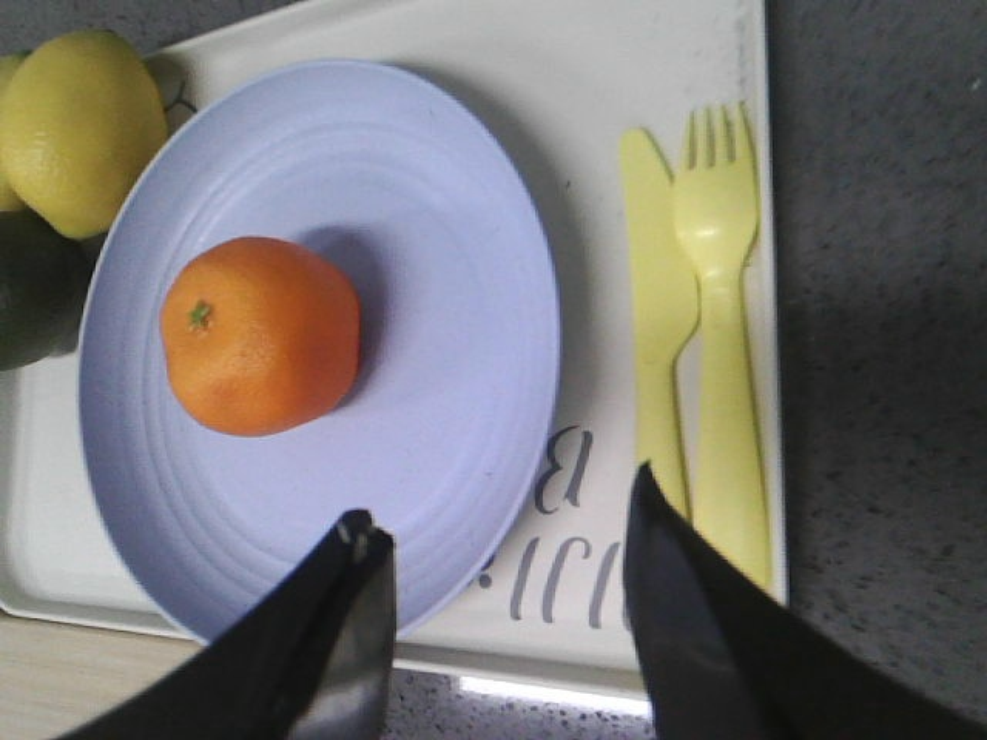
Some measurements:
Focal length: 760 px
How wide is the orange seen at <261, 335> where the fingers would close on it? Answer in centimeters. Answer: 6.9
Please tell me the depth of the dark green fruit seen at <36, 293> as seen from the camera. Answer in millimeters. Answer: 333
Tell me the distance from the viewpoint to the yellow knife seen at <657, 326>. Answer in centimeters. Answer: 25.2
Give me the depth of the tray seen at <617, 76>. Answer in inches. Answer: 10.7
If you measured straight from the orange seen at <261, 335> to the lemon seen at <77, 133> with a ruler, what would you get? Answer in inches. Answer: 5.5
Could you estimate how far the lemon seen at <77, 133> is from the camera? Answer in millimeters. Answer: 310
